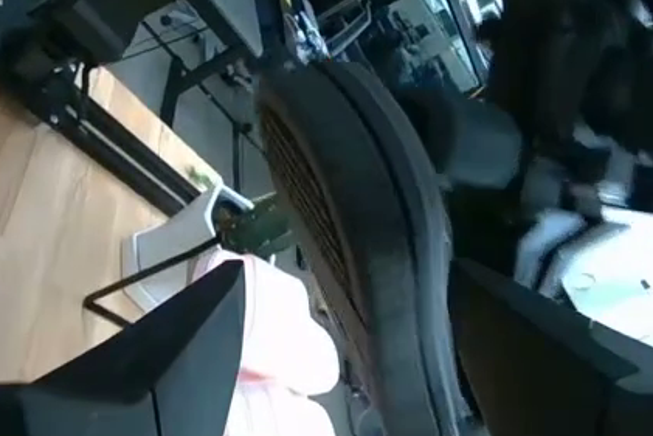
Looking down the gripper's axis, how far ahead of the tips is the black slide located at column 349, row 163? about 1.5 in
vertical gripper-frame offset to the black slide located at column 349, row 163? 0.6 in up
